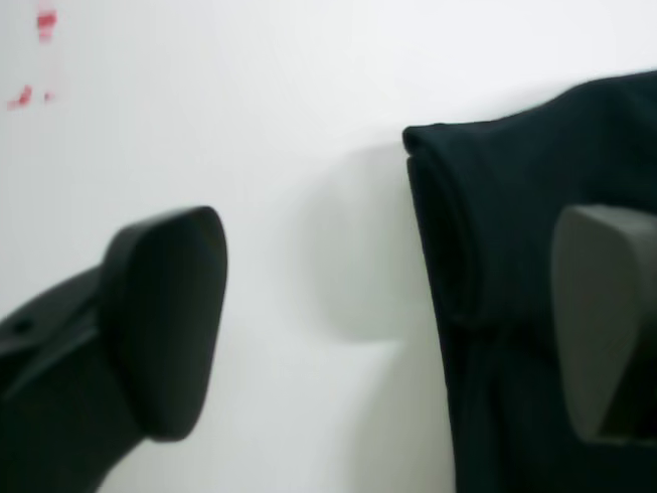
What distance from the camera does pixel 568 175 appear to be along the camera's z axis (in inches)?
7.84

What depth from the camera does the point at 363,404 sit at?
0.671 feet

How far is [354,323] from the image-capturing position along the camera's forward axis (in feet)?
0.693

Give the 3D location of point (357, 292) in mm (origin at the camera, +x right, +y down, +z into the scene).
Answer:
(12, 18, 213)

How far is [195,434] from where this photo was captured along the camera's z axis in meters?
0.220

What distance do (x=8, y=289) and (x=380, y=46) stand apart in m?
0.189

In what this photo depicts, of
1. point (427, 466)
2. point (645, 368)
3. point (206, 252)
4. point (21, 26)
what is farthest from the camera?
point (21, 26)

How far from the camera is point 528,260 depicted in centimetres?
19.3

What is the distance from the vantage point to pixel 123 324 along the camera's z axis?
81 millimetres

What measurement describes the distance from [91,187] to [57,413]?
0.196 metres

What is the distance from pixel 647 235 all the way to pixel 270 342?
0.544ft

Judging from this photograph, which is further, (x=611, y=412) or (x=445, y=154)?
(x=445, y=154)

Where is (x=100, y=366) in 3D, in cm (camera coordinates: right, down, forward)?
(-3.1, 1.7, 8.0)

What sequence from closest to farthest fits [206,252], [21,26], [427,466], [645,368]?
[645,368] → [206,252] → [427,466] → [21,26]

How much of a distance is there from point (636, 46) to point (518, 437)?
0.157 metres

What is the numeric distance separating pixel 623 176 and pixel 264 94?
14.9 cm

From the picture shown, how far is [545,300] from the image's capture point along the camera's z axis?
0.623ft

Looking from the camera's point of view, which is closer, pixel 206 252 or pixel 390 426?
pixel 206 252

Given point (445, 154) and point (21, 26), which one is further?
point (21, 26)

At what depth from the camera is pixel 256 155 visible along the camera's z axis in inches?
9.25

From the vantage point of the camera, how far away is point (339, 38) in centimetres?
23.5

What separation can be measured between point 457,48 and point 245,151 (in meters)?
0.096

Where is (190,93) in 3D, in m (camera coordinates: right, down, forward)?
(-0.058, -0.065, 0.249)
